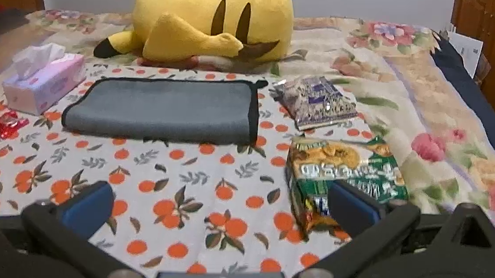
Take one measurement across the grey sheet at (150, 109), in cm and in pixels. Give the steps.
True size ≈ 30.8 cm
Edges: (66, 108), (258, 112)
Size in pixels = √((258 - 66)² + (112 - 108)²) = 192 px
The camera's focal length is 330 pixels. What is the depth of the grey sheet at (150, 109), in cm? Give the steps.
Distance from the camera = focal length · true size / size in pixels = 330 · 30.8 / 192 = 52.9 cm
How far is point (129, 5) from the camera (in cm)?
183.7
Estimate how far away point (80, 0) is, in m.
1.859
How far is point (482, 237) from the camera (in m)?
0.061
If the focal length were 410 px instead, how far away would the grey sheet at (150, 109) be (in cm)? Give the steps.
Distance from the camera = focal length · true size / size in pixels = 410 · 30.8 / 192 = 65.8 cm
